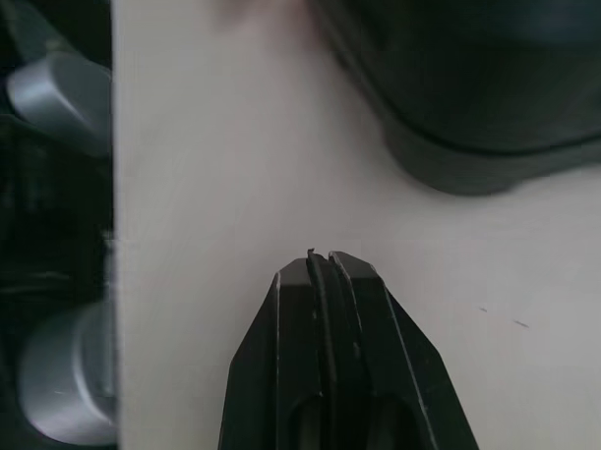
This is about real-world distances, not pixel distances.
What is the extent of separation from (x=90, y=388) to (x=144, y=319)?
13.4cm

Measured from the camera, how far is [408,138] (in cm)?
10.5

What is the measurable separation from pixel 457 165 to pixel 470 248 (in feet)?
0.07

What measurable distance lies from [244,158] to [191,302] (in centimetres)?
5.0

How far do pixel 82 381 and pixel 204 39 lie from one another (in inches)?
7.35

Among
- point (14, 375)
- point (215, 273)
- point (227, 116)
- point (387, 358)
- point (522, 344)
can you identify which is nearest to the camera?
point (387, 358)

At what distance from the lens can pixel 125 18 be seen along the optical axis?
6.71 inches

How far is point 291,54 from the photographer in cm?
14.0

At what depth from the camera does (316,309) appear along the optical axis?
0.07 metres

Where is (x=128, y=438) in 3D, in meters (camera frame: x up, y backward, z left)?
(-0.056, -0.101, 0.045)

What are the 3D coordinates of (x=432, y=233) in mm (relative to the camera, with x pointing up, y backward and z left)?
(-2, -108, -37)

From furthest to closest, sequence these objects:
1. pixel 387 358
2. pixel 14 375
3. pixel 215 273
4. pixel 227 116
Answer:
pixel 14 375
pixel 227 116
pixel 215 273
pixel 387 358

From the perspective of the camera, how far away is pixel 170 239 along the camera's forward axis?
122 millimetres

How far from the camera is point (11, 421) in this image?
0.21 meters

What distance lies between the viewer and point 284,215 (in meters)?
0.12

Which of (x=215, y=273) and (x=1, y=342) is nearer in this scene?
(x=215, y=273)

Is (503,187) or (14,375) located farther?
(14,375)

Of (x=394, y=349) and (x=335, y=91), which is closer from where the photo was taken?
(x=394, y=349)

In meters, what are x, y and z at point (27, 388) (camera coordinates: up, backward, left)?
(-0.092, -0.214, 0.154)

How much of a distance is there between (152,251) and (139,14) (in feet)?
0.38

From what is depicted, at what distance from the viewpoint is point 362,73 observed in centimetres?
10.9

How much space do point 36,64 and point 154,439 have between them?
0.33 metres

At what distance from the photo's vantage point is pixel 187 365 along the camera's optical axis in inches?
4.13
